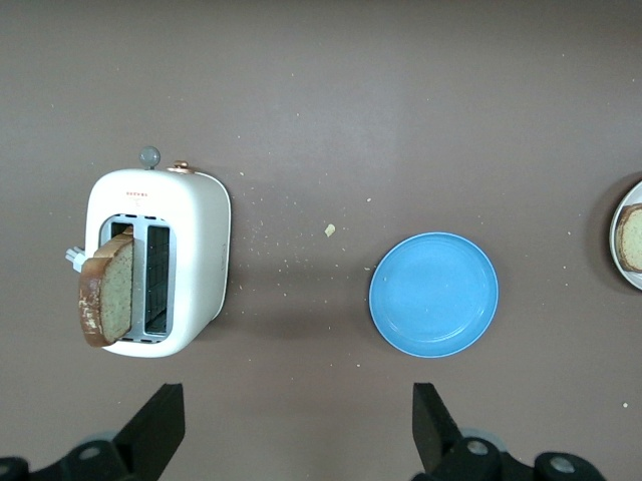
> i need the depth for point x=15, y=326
~618 millimetres.
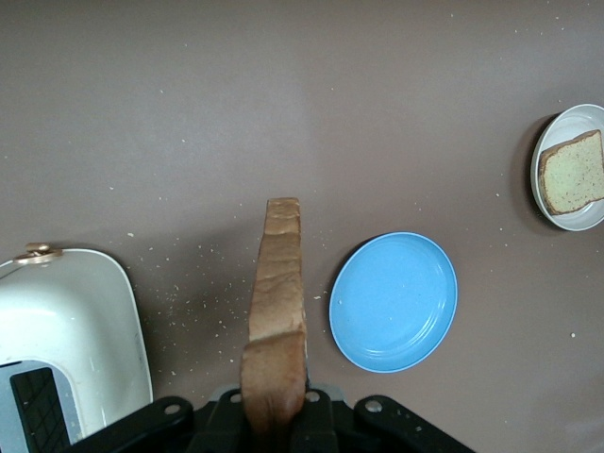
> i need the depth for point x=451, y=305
~528 millimetres.
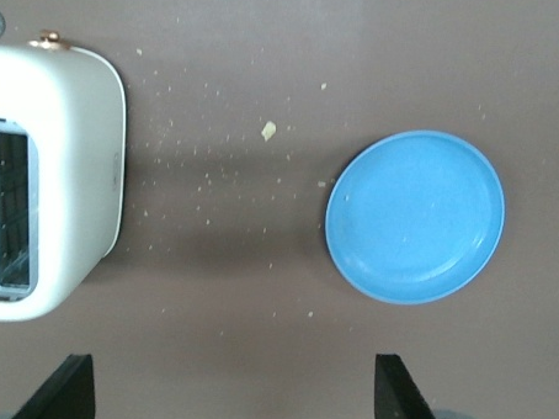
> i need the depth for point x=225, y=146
~516 millimetres.
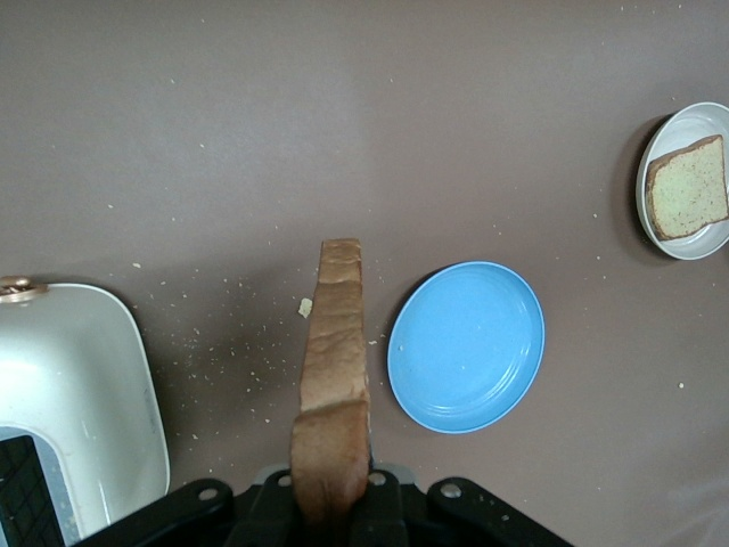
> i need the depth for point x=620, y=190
~549 millimetres.
